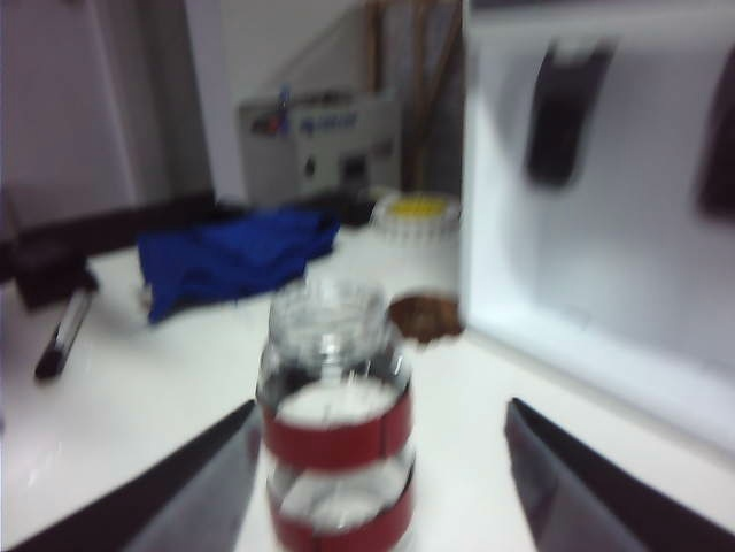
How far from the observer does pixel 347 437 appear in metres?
0.18

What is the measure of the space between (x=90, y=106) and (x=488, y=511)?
3528 millimetres

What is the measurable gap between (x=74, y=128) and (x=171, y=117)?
1.846 ft

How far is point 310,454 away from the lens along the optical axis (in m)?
0.19

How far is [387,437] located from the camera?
0.19 metres

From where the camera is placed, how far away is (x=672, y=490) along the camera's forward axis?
0.28 metres

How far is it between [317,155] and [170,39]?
2.05 m

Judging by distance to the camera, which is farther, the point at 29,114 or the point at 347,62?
the point at 29,114

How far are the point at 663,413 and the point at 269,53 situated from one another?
1996 mm

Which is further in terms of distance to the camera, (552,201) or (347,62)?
(347,62)

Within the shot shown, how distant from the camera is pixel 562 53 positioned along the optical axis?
304mm

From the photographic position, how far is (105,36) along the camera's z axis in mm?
3014

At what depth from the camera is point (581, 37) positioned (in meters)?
0.28

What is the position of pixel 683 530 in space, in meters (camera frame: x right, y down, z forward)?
(0.039, 0.032, 0.066)

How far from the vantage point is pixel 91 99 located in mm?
3109

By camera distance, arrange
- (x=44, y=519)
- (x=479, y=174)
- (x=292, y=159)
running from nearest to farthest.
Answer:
(x=44, y=519) → (x=479, y=174) → (x=292, y=159)

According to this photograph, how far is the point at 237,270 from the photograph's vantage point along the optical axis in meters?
0.54

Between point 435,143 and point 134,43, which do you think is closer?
point 435,143

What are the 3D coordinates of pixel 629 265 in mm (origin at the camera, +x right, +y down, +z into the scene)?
(172, -7, 352)

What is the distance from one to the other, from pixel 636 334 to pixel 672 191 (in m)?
0.10

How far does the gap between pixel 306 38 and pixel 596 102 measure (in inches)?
76.59

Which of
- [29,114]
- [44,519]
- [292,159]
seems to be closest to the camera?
[44,519]

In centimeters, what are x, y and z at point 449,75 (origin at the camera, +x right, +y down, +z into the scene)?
(27.0, -71.3, 187.5)
